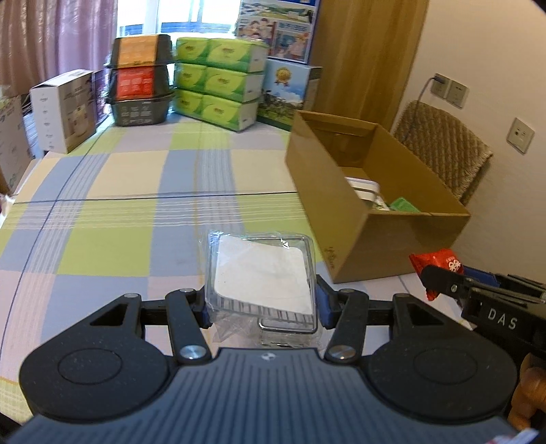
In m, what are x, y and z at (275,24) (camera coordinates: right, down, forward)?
(0.018, -0.535, 0.561)

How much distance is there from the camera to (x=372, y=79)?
0.831 meters

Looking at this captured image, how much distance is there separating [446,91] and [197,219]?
0.958m

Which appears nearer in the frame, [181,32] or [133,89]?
[133,89]

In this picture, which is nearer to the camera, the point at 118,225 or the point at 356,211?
the point at 356,211

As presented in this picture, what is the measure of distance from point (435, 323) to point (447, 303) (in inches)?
14.44

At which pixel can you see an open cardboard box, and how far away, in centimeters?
[362, 222], 26.9 centimeters

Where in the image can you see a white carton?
(63, 109)

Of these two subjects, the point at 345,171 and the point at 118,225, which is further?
the point at 345,171

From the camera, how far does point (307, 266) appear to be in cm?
14.1

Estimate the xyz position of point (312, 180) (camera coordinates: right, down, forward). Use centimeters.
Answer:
(7.2, -6.1, 41.2)

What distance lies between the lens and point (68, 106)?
0.419 m

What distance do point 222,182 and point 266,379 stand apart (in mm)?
455

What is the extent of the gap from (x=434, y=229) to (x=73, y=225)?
0.551 m

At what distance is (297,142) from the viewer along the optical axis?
490mm

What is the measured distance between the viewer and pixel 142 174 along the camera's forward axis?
1.520ft

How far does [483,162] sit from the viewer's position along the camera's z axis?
0.569 meters

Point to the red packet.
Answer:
[439, 261]

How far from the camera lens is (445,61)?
2.144 feet

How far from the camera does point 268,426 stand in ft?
0.123
